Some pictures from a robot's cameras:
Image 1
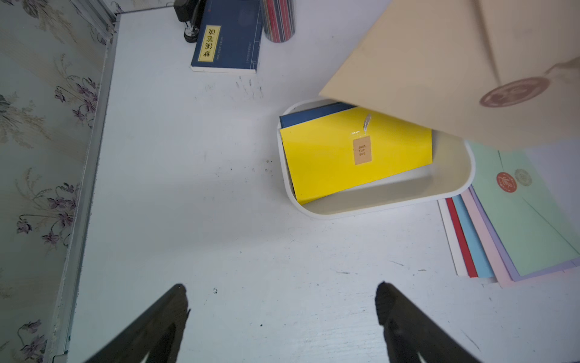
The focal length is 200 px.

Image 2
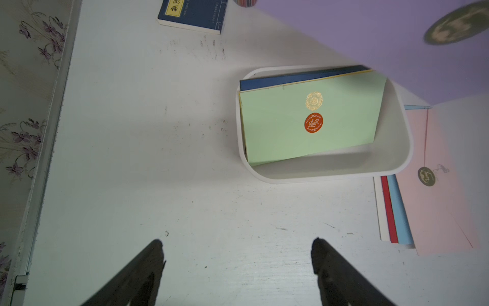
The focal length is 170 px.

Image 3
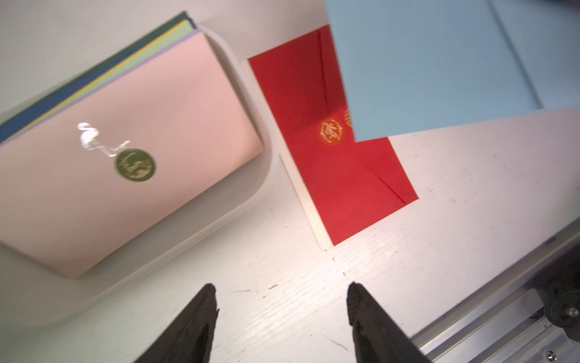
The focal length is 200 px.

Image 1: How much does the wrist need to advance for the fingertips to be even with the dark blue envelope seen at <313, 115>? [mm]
213 millimeters

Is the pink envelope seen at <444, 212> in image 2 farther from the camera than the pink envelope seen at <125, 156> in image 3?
yes

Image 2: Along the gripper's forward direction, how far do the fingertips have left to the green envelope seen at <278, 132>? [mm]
176 millimeters

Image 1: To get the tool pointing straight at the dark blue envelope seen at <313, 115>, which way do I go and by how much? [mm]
right 36 millimeters, up 37 millimeters

